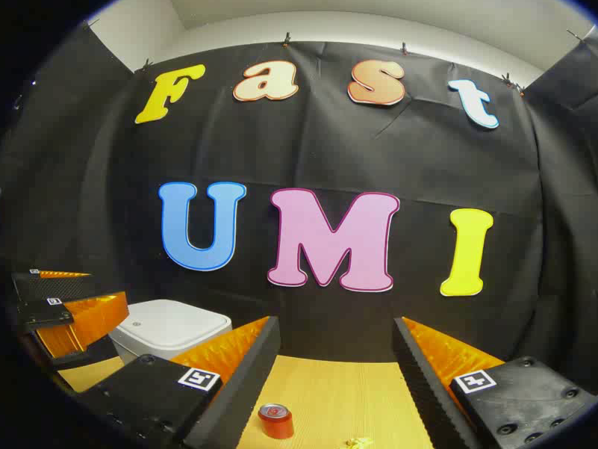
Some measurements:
[request] Which is the closer of the two, pixel (462, 231) or the wooden desktop seen at (328, 404)?
[reply] The wooden desktop seen at (328, 404)
[request] Determine the distance from pixel (302, 267) to the wooden desktop seen at (328, 404).
[reply] 47.9 centimetres
[request] What distance separates pixel (210, 279) from the camera?
[reply] 73.7 centimetres
[request] Give me the range from the camera to pixel (349, 269).
[reply] 67.5 centimetres
[request] Estimate depth: pixel (302, 267).
[reply] 69.6 centimetres
[request] What's the straight distance from pixel (503, 234) over to pixel (210, 279)?
[reply] 103.7 centimetres
[request] Can you tell how far pixel (503, 234) is from the camera?
[reply] 60.9 centimetres
